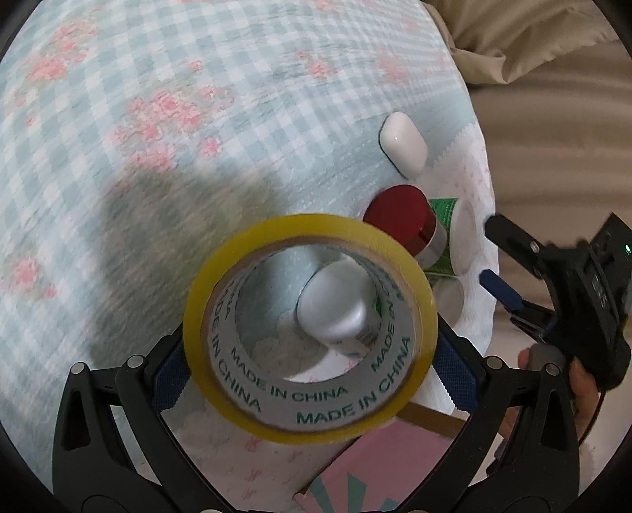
In camera coordinates, pixel 245,109 has a depth of 10.0 cm.
The distance between the lens and pixel 249,103 is 10.1 cm.
Measured from the camera, pixel 189,172 is 8.8 cm away.
Comparing how far pixel 174,163 and pixel 373,287 are from the camera, the farther is pixel 373,287.
The vector from pixel 249,103 to pixel 189,172 has a length of 4.5 cm.
